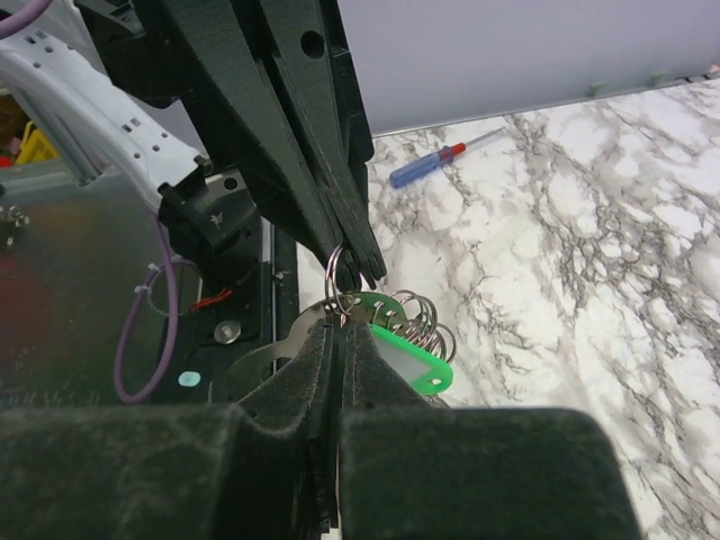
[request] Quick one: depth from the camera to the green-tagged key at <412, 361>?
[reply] 16.0cm.
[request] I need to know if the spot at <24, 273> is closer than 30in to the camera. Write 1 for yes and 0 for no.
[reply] 1
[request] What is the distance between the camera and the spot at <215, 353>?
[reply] 46.7cm.
